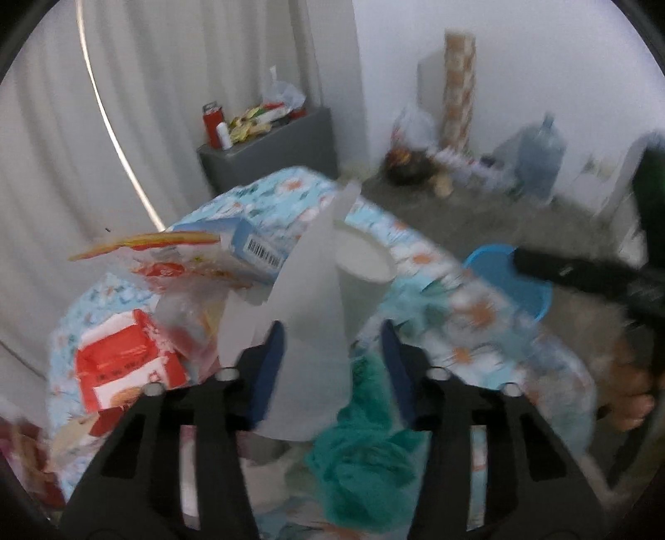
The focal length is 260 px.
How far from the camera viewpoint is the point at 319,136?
3.472 feet

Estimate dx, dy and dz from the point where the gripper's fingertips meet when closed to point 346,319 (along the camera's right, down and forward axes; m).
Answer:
(0.007, -0.005, 0.006)

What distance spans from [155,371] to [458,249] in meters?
0.978

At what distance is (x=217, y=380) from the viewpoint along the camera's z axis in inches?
2.74

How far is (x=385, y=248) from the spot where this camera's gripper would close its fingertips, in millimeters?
58

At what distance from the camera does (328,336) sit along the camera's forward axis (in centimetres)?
12.8

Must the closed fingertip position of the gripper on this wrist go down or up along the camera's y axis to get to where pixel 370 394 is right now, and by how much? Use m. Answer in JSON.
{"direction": "down", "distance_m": 0.044}

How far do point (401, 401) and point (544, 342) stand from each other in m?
0.211

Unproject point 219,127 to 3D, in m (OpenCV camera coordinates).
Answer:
(-0.425, -0.510, 0.781)

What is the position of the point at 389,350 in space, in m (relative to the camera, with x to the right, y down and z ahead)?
(0.022, 0.035, 0.098)

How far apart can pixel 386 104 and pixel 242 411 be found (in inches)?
55.71

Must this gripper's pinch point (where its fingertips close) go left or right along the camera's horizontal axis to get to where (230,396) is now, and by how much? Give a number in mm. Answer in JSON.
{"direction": "left", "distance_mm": 32}

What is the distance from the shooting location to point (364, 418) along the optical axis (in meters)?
0.123

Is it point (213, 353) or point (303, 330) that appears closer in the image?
point (303, 330)

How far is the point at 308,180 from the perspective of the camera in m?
0.406

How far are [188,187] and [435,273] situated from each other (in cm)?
102.6

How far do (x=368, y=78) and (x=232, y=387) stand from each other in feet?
4.211

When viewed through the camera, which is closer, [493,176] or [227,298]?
[227,298]

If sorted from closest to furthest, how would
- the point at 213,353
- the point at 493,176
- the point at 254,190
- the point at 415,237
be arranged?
the point at 213,353 → the point at 415,237 → the point at 254,190 → the point at 493,176

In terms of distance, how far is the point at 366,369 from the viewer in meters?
0.156

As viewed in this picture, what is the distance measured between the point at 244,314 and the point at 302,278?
0.265ft

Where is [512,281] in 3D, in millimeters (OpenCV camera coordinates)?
(522, 48, 616)

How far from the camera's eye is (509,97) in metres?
0.905

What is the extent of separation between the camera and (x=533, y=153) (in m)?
0.895

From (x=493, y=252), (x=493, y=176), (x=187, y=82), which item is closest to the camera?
(x=493, y=252)

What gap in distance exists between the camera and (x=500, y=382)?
0.538 feet

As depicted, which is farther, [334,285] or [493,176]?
[493,176]
